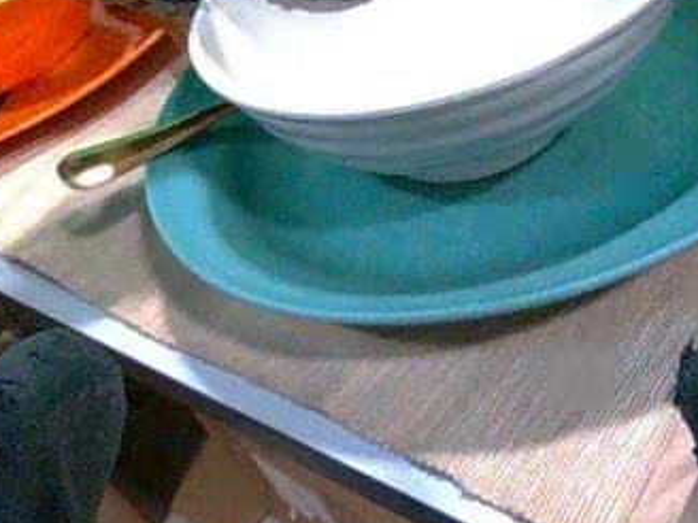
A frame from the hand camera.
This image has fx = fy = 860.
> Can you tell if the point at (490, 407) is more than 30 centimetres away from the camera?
No.
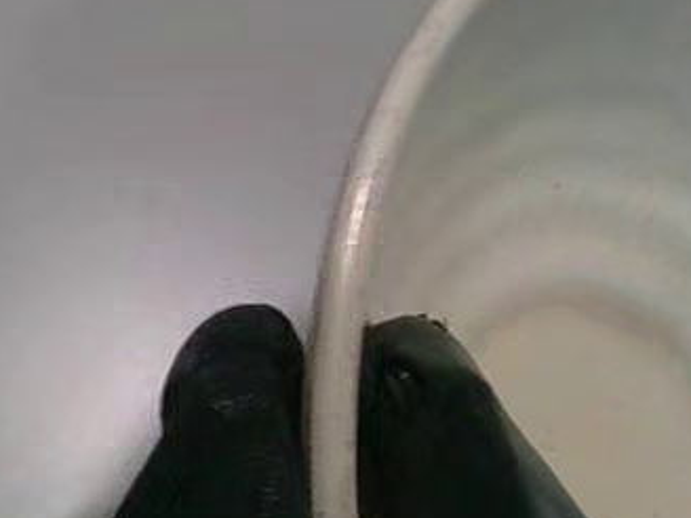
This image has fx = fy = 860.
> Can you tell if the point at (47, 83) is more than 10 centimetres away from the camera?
Yes.
